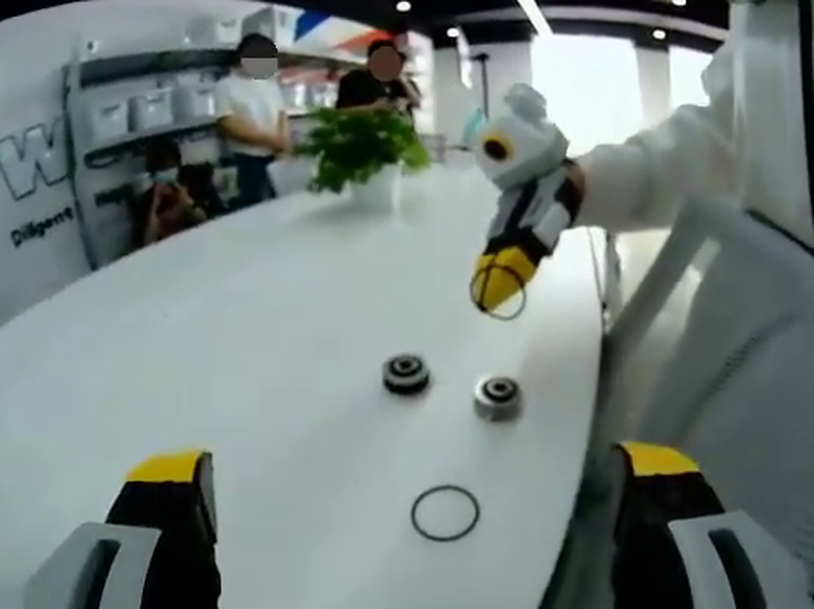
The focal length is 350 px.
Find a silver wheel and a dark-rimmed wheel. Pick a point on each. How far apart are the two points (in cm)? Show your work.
Silver wheel: pixel (495, 397), depth ≈ 26.8 cm
Dark-rimmed wheel: pixel (407, 374), depth ≈ 30.5 cm
Difference across the image ≈ 7.2 cm
Depth difference = 30.5 - 26.8 = 3.7 cm
Total distance = sqrt(difference across the image^2 + depth difference^2) = sqrt(7.2^2 + 3.7^2) = 8.1 cm
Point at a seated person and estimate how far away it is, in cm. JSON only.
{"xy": [170, 190], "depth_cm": 139.7}
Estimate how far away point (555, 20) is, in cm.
356.7
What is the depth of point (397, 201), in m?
1.05
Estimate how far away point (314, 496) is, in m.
0.21
